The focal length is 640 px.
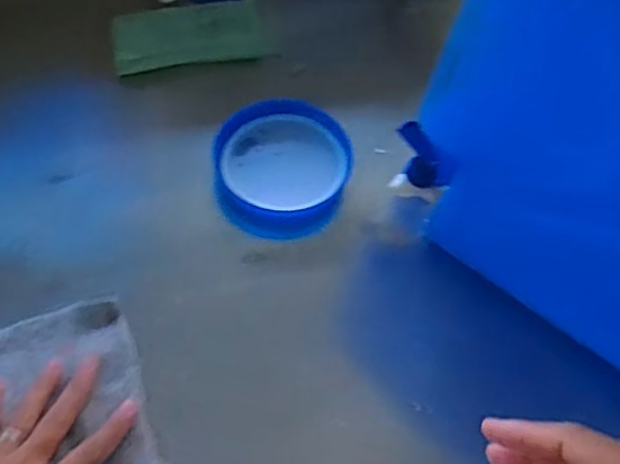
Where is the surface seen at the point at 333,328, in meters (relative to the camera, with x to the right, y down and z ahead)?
(0.019, 0.086, 0.574)

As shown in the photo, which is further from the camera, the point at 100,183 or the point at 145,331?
the point at 100,183

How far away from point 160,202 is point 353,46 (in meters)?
0.371

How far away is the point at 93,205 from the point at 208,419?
0.699 ft

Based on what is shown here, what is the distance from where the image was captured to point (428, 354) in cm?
58.4

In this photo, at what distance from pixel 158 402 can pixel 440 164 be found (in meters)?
0.289

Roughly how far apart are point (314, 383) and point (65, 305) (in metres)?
0.222

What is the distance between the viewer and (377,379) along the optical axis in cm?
57.6

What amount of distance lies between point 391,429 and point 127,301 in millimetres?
253

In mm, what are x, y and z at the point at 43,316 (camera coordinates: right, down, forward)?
(-214, 68, 491)

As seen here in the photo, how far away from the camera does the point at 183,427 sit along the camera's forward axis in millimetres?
488

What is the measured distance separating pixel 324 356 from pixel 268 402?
2.57 inches

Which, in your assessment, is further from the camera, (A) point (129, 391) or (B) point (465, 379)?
(B) point (465, 379)

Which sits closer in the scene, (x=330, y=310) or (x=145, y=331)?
(x=145, y=331)

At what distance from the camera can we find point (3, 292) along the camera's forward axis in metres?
0.500

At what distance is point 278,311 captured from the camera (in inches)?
21.95

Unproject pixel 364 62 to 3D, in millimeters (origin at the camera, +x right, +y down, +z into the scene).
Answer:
(65, -217, 828)

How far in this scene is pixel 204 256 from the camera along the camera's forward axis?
21.54 inches

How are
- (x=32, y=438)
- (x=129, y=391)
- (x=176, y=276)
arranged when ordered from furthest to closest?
(x=176, y=276)
(x=129, y=391)
(x=32, y=438)

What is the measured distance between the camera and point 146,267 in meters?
0.531

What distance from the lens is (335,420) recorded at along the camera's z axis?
0.555 m

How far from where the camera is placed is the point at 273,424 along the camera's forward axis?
1.752ft

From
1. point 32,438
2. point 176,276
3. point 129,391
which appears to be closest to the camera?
point 32,438
